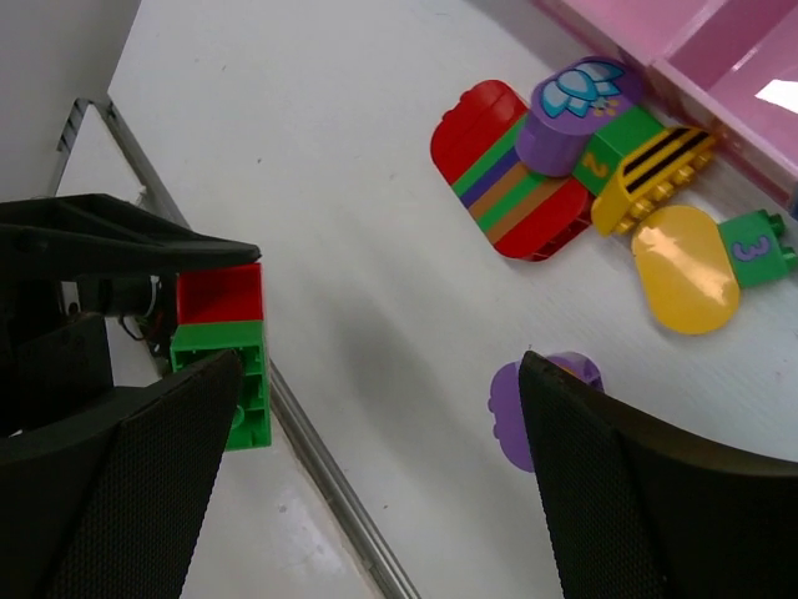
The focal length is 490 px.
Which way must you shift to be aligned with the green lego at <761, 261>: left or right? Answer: It's right for the green lego at <761, 261>.
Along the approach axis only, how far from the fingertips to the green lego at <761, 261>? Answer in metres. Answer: 0.072 m.
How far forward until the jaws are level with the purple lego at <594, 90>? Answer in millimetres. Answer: About 155 mm, forward only.
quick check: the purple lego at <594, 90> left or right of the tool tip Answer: Right, I think.
